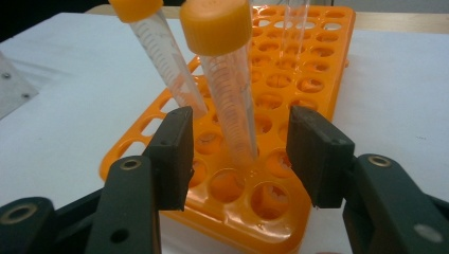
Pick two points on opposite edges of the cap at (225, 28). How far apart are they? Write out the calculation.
Physical size ≈ 2.0 cm
Endpoints: (183, 28), (251, 28)
Size in pixels = 251 − 183 = 68 px
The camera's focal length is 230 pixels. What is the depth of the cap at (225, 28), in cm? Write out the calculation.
Depth = focal length × physical size ÷ size in pixels = 230 × 2.0 ÷ 68 = 6.8 cm
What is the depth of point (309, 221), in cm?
14.7
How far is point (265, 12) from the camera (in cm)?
25.7
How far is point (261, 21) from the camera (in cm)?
24.5
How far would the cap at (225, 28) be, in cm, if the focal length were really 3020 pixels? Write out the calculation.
Depth = focal length × physical size ÷ size in pixels = 3020 × 2.0 ÷ 68 = 88.8 cm
